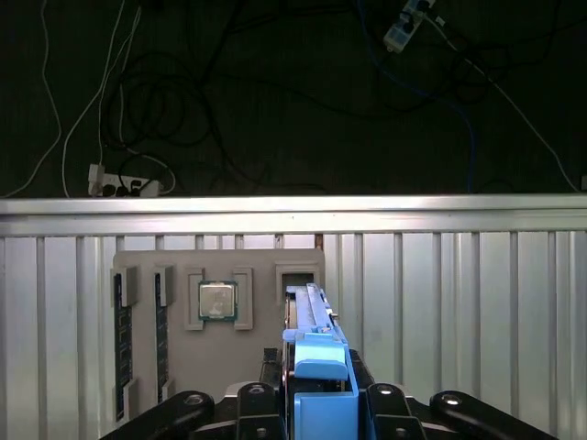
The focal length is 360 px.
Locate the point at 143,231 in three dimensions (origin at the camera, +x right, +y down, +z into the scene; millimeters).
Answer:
(-150, 7, 362)

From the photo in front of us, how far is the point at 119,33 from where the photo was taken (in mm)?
1203

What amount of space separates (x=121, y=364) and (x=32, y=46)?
1.345 metres

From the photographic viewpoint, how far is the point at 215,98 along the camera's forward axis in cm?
120.1

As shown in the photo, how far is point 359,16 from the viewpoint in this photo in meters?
1.203

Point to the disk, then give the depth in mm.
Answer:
(311, 316), 181 mm

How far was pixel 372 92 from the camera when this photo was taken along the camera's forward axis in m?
1.206

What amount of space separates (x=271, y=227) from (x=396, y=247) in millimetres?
129

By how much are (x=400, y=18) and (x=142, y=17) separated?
857 millimetres

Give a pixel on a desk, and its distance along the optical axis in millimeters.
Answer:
(459, 303), 368 millimeters

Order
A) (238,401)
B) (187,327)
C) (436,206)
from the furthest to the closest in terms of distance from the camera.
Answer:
(436,206)
(187,327)
(238,401)

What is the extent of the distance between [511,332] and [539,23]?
1300 millimetres

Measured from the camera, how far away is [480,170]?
3.990 feet

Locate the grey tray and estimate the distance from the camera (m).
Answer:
[229, 357], 0.355 m

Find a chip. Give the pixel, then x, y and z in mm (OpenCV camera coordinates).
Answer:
(218, 301), at (-71, 72, 343)

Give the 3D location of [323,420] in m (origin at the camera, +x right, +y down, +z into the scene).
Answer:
(0.010, 0.063, 0.116)

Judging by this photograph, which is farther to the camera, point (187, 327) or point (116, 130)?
point (116, 130)

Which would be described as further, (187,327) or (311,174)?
(311,174)

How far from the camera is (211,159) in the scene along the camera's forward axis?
3.942 feet

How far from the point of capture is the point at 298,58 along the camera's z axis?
1200 mm

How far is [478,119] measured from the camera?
1.213m
